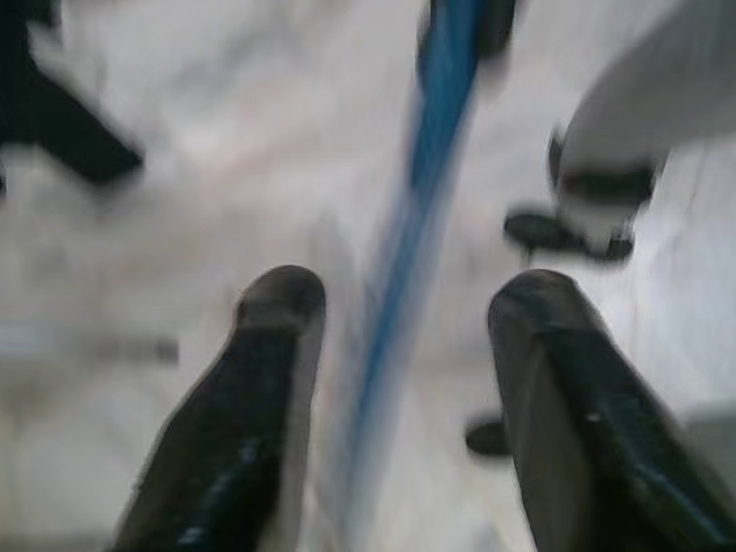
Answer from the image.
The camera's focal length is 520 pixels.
The camera sees the surface at <229, 273> at a depth of 84.8cm.
The scene depth at the surface at <155, 210> is 86.7cm.
From the camera's viewpoint, the farther of the surface at <131, 114> and the surface at <500, 303> is the surface at <131, 114>.
The vector from the surface at <268, 252> to the surface at <155, 210> has a length of 20.5cm.
